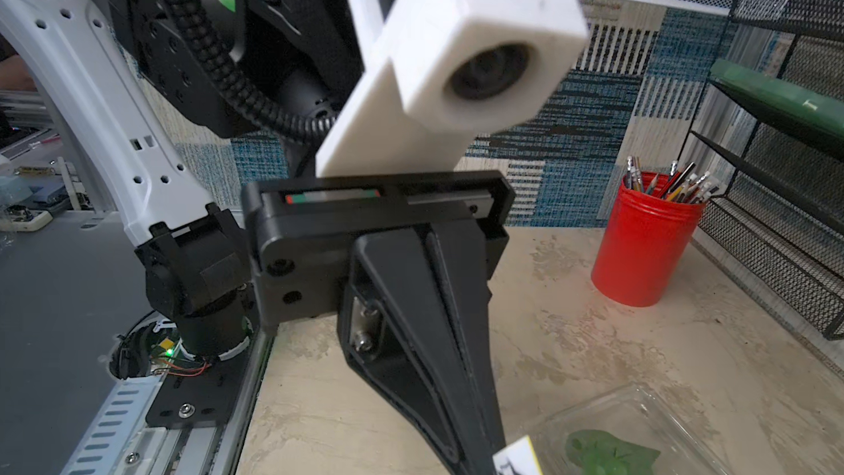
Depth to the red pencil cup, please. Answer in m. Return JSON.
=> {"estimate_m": 0.510}
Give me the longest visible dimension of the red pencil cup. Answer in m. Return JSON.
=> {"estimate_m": 0.150}
